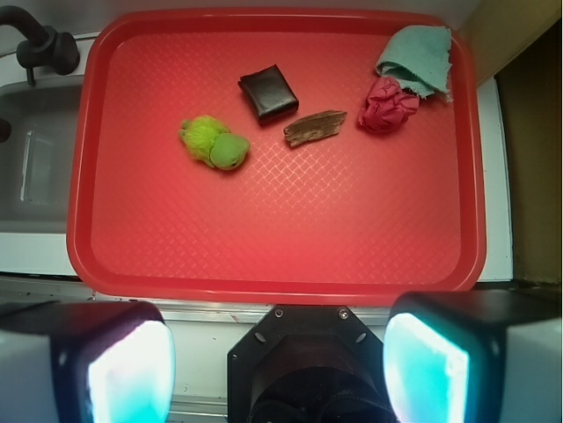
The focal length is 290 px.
Locate the dark block and estimate the distance from the camera (meters). Don't guess: give "None" if it isn't shown. (268, 91), 0.281 meters
So is the surface at (164, 275) further from the camera than 0.13 meters, would you say? Reply YES or NO. YES
Give the pixel coordinates of a blue cloth. Don't guess: give "None" if it isn't shown. (420, 55)
Find the plush toy. Give the pixel, then the depth in meters. Don't guess: give "None" if it isn't shown. (214, 143), 0.271 meters
Do you see a bark chip anywhere? Reply YES or NO. YES
